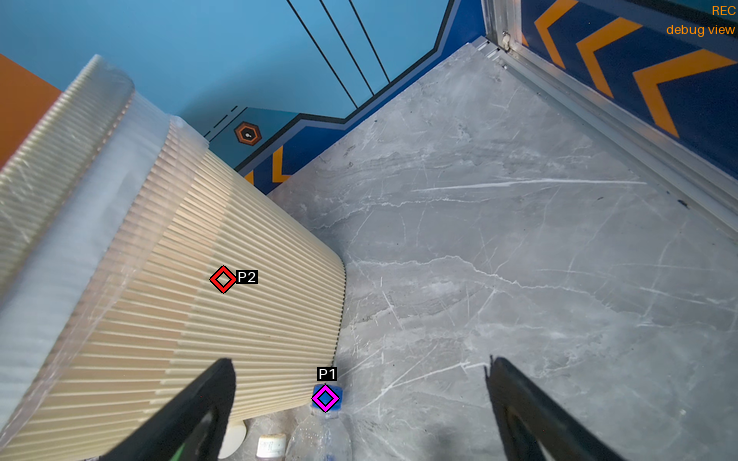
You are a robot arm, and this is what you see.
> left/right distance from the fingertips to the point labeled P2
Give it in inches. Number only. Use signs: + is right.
-4
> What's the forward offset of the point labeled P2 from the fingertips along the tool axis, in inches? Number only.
4
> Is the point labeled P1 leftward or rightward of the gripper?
left
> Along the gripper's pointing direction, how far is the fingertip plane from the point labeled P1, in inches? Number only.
4
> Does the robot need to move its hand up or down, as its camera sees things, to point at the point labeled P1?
down
